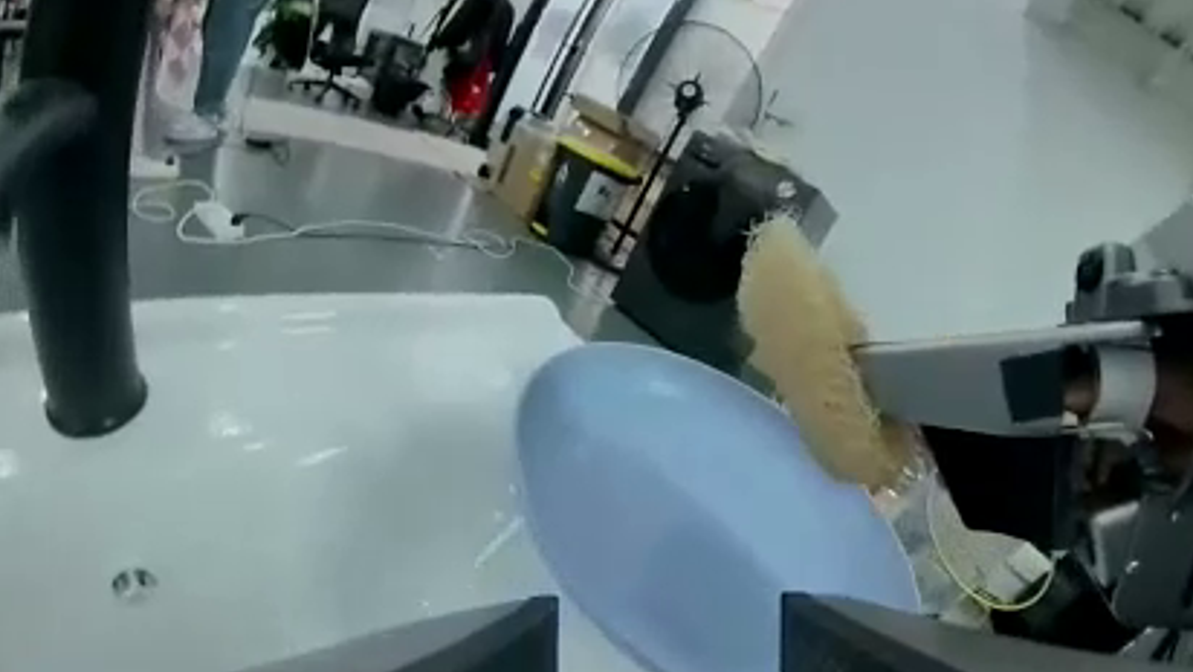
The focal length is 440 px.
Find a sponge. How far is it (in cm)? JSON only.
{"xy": [806, 334], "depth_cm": 14.0}
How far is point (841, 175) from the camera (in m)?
2.007
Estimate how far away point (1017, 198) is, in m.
1.601
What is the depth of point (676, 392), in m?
0.300
